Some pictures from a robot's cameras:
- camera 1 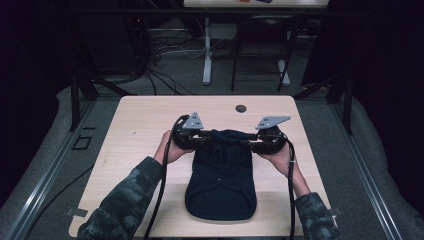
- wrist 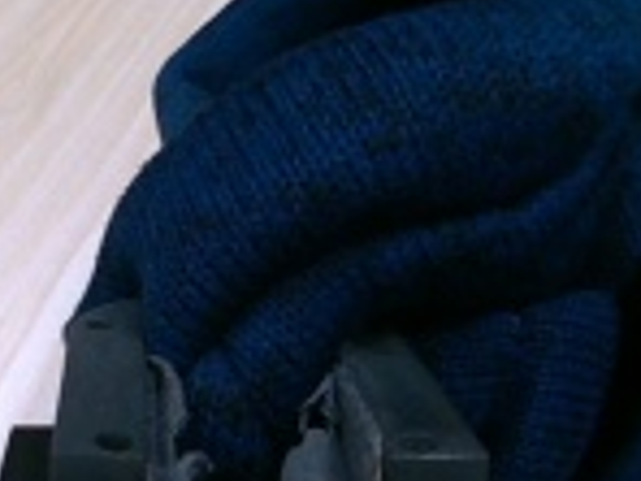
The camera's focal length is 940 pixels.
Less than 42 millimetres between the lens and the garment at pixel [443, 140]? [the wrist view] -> no
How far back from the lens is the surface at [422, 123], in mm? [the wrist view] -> 100 millimetres
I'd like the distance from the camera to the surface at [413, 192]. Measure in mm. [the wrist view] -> 101 millimetres
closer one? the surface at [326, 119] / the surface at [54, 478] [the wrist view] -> the surface at [54, 478]
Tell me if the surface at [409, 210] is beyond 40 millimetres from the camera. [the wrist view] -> yes
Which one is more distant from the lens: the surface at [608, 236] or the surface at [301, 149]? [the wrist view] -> the surface at [608, 236]
